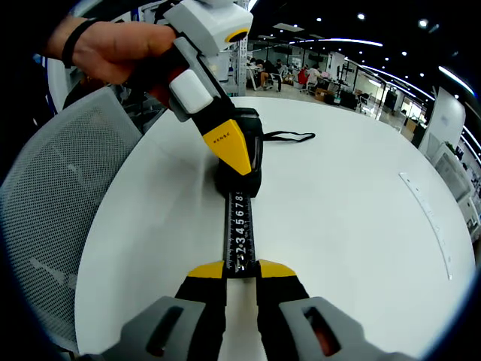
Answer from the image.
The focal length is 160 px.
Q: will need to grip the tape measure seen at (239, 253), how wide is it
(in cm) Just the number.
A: 2.4
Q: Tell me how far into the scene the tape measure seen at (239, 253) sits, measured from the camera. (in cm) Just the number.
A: 11.8
